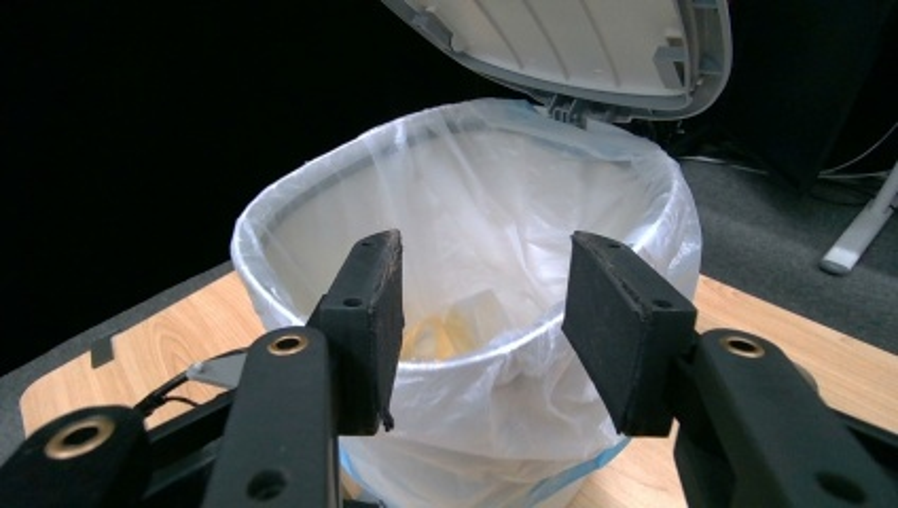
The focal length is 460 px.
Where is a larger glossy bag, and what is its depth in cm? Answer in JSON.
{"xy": [475, 174], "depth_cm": 33.3}
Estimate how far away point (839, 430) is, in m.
0.054
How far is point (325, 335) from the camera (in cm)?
7.4
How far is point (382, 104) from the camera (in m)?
1.316
